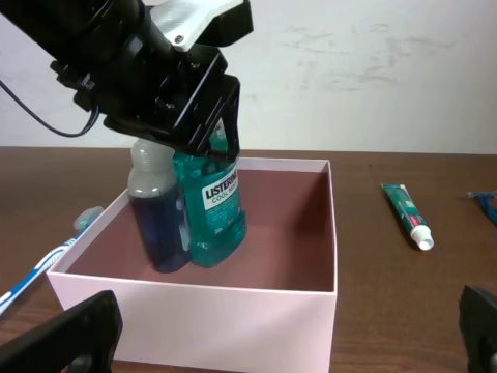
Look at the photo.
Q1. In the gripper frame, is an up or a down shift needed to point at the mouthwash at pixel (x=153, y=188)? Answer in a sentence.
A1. Move down.

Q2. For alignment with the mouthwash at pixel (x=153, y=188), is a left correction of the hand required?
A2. yep

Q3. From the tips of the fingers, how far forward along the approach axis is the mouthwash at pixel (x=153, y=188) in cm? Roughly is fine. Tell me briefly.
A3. Approximately 21 centimeters.

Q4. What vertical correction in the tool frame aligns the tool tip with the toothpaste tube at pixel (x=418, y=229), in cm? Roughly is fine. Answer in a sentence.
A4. It's 13 centimeters down in the gripper's frame.

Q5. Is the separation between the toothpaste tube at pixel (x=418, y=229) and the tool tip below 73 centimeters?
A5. yep

